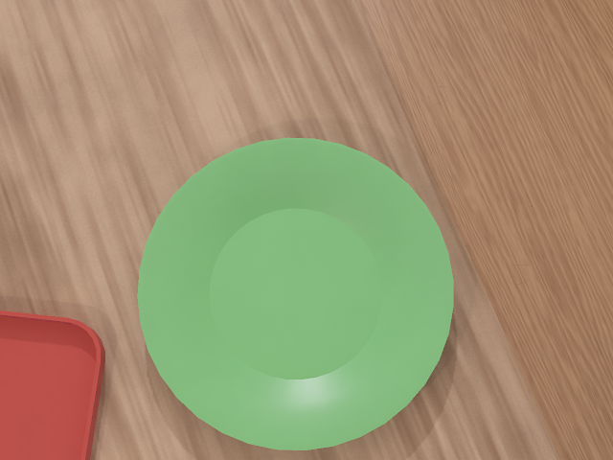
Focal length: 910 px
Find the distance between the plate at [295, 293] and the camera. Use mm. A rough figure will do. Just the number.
482
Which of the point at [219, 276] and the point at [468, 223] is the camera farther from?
point at [468, 223]
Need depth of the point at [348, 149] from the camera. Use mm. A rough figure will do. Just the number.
486
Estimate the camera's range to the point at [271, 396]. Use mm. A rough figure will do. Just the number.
465
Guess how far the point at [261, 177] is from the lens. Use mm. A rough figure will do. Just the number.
488
